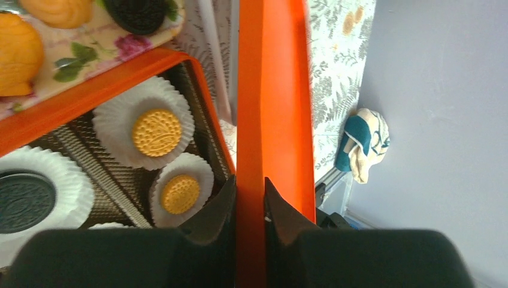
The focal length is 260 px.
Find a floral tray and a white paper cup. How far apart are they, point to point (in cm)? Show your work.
Floral tray: at (85, 50), depth: about 19.3 cm
White paper cup: at (189, 165), depth: about 29.8 cm
Offset across the image: about 10.8 cm
Depth offset = 29.8 - 19.3 = 10.5 cm
Distance = sqrt(offset across the image^2 + depth offset^2) = sqrt(10.8^2 + 10.5^2) = 15.1 cm
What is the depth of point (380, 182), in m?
0.787
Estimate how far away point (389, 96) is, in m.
0.662
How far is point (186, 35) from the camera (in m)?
0.253
